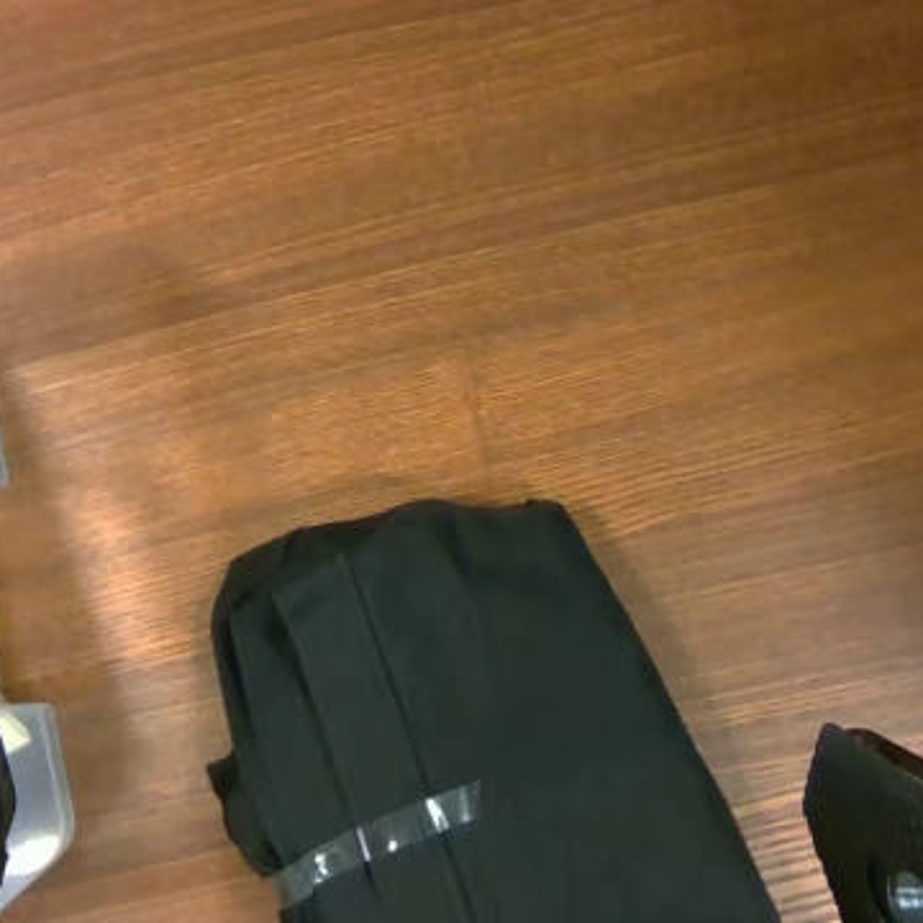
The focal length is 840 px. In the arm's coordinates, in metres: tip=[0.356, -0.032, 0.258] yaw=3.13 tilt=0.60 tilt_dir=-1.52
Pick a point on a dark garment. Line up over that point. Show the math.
Dark garment: at (432, 655)
Where the gripper would land: (454, 649)
Offset right in the picture ≈ -0.009 m
Offset up in the picture ≈ -0.002 m
Picture right, in the arm's axes = (cos(yaw), sin(yaw)) = (cos(3.13), sin(3.13)) = (-1.000, 0.012)
Picture up, in the arm's axes = (-sin(yaw), cos(yaw)) = (-0.012, -1.000)
Move = offset right × picture right + offset up × picture up = -0.009 × (-1.000, 0.012) + (-0.002) × (-0.012, -1.000) = (0.009, 0.002) m
Target = tip + move = (0.356, -0.032) + (0.009, 0.002) = (0.365, -0.030) m
Distance to move = √(0.009² + 0.002²) = 0.009 m
Lined up before moving (within 0.02 m)? 0.009 < 0.02, so yes
